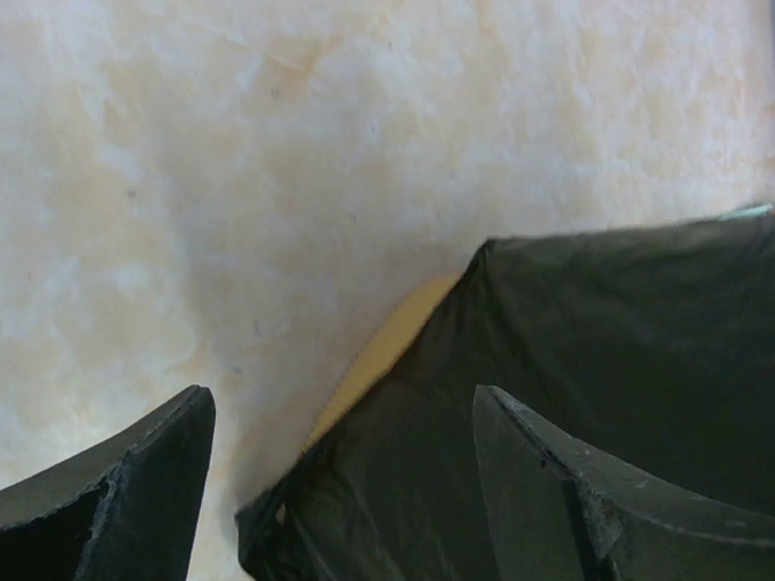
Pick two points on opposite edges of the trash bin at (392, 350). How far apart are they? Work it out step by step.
Physical size: about 14.3 cm
Edges: (309, 447), (441, 275)
Size in pixels = sqrt((441 - 309)^2 + (447 - 275)^2) = 217 px
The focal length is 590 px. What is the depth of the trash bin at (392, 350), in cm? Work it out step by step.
Distance from the camera = focal length * physical size / size in pixels = 590 * 14.3 / 217 = 38.9 cm
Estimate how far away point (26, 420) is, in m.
0.28
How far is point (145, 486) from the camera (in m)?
0.10
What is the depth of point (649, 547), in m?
0.07
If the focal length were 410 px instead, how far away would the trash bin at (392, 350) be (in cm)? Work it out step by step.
Distance from the camera = focal length * physical size / size in pixels = 410 * 14.3 / 217 = 27.0 cm
